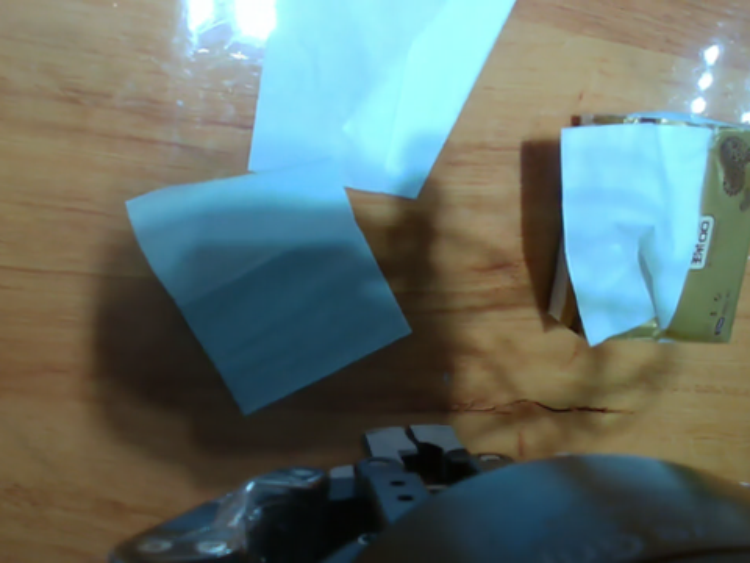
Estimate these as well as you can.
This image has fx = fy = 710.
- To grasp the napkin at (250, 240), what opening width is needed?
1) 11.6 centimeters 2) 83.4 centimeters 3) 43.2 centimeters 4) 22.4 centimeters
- 1
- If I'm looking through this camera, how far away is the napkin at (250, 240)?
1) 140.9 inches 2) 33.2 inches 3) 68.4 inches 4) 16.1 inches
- 4
